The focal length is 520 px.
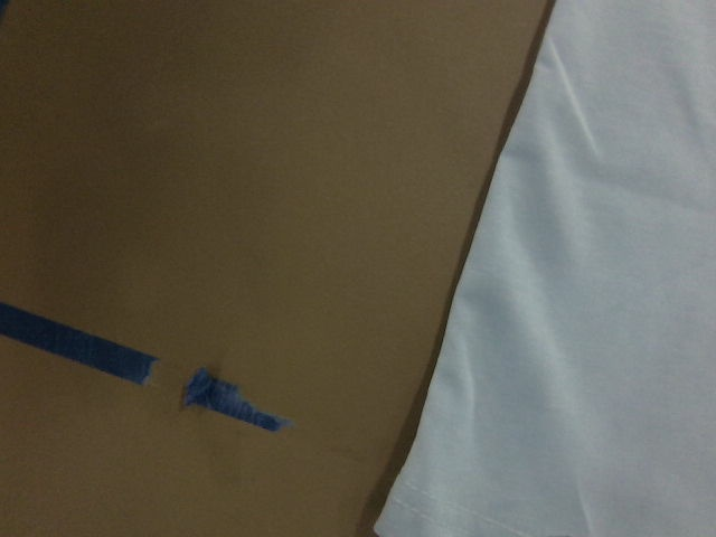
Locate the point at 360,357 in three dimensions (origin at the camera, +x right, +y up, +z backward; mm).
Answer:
(1, -28, -171)

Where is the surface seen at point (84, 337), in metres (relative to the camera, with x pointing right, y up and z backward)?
(-0.090, -0.022, -0.171)

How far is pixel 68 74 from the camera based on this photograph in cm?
17.3

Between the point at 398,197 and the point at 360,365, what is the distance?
0.06 metres

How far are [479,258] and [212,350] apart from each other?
0.305 feet

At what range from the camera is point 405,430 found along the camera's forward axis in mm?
170

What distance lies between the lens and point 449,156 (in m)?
0.17

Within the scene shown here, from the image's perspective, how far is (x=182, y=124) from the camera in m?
0.17

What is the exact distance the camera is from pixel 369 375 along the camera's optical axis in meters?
0.17

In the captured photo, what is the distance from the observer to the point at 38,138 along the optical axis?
17.3 centimetres

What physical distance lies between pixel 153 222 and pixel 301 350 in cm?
6.5

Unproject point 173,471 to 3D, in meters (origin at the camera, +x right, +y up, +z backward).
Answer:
(-0.060, -0.065, -0.170)

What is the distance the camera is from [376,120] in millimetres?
173

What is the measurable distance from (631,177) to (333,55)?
0.11 m

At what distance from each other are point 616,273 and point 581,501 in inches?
2.95

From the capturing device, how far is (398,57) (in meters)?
0.17

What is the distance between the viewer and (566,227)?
0.560 feet

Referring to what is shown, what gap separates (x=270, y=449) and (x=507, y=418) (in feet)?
0.26
